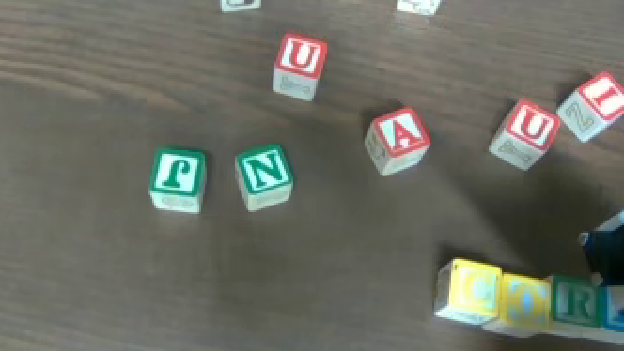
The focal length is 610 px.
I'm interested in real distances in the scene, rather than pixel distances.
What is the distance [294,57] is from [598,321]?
0.247m

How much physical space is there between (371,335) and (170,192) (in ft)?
0.492

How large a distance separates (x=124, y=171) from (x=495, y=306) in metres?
0.246

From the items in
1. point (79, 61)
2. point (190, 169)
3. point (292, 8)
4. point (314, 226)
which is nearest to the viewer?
point (190, 169)

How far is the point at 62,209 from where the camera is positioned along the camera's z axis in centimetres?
38.3

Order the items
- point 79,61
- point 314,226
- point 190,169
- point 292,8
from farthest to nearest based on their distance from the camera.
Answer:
point 292,8
point 79,61
point 314,226
point 190,169

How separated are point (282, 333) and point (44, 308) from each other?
14.5 centimetres

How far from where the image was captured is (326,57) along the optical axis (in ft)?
1.483

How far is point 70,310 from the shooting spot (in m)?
0.359

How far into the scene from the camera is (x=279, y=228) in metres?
0.394

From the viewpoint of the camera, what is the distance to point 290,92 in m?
0.430

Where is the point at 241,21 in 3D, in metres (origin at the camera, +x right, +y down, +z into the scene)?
(-0.053, -0.114, 0.453)

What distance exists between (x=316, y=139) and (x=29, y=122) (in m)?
0.196

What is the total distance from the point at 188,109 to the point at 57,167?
0.096 m

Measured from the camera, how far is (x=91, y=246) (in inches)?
14.79

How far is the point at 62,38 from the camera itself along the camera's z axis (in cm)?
43.1

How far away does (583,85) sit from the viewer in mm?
427

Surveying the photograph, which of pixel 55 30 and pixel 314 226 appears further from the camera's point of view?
pixel 55 30

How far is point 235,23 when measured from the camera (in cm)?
45.2

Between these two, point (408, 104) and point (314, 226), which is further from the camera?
point (408, 104)

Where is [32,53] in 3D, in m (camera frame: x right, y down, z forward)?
(-0.200, -0.087, 0.424)

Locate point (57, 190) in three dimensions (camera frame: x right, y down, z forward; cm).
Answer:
(-16.6, 1.0, 38.7)

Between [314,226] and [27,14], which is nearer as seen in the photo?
[314,226]
